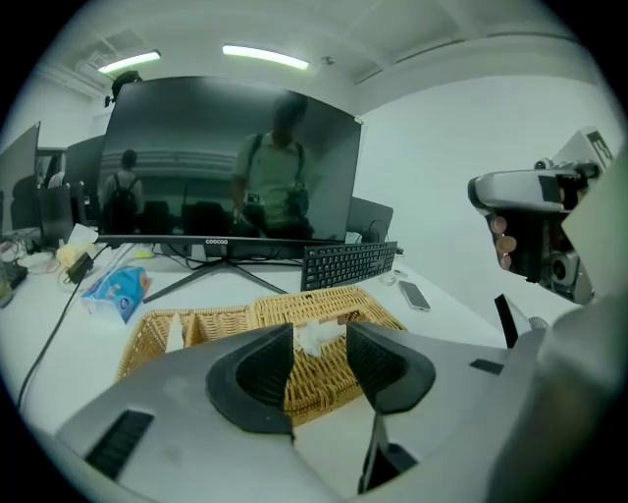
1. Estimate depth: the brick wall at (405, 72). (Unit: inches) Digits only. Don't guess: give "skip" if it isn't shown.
skip
2. If I drew a straight line from pixel (254, 244) to pixel (230, 347), how long would it be in inches? Digits only.
10.3
